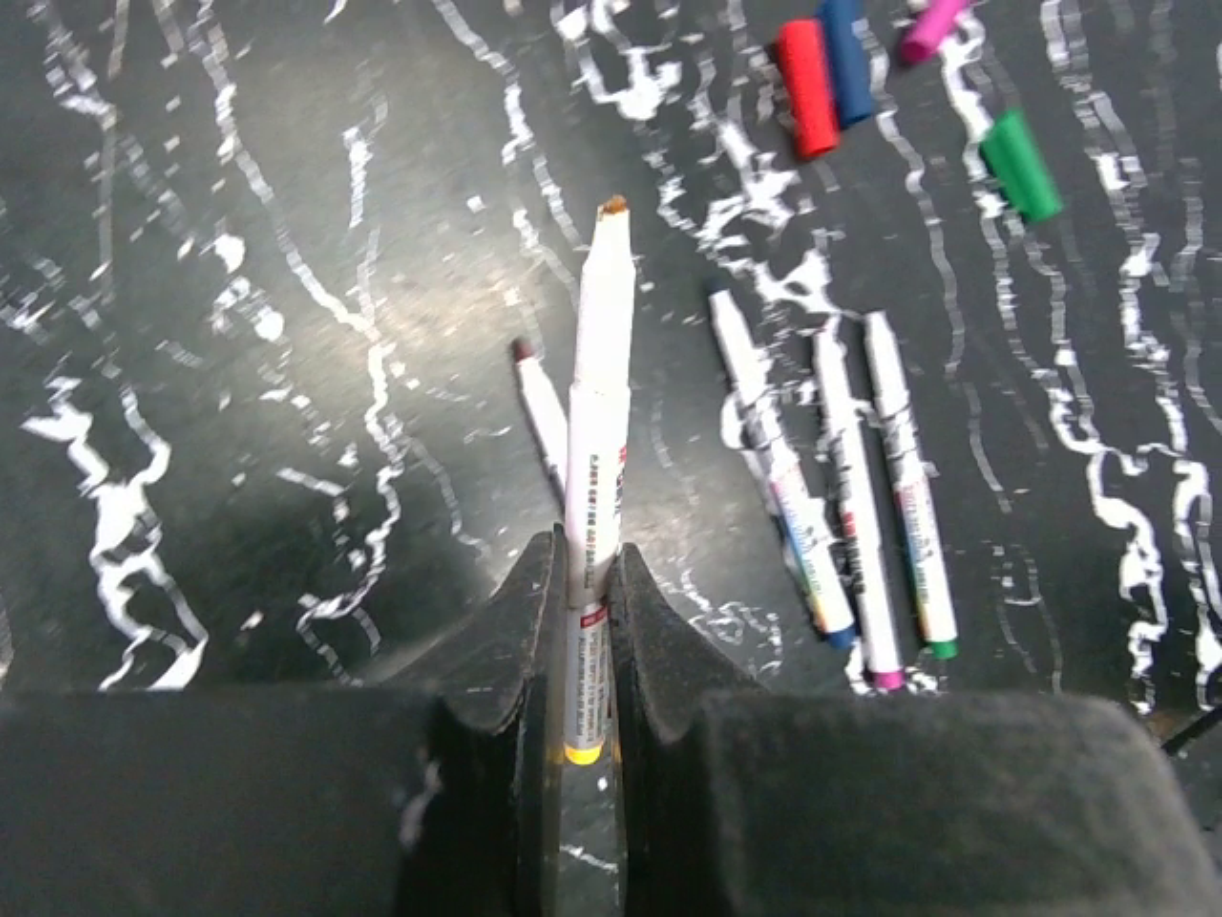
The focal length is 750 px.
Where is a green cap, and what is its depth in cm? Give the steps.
Location: (1022, 167)
Opposite edges: (994, 120), (1044, 221)
Span in the image = √((1044 - 994)² + (221 - 120)²) = 113 px
Physical span ≈ 4.2 cm
Depth = focal length · physical span / span in the image = 750 · 4.2 / 113 = 27.9 cm
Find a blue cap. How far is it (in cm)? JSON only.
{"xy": [844, 58], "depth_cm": 25.1}
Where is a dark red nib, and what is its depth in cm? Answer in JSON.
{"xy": [522, 350], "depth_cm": 22.6}
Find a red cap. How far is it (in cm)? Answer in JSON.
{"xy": [806, 90], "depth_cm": 24.8}
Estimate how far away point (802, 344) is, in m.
0.259
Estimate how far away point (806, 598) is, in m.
0.262
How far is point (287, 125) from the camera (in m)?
0.206
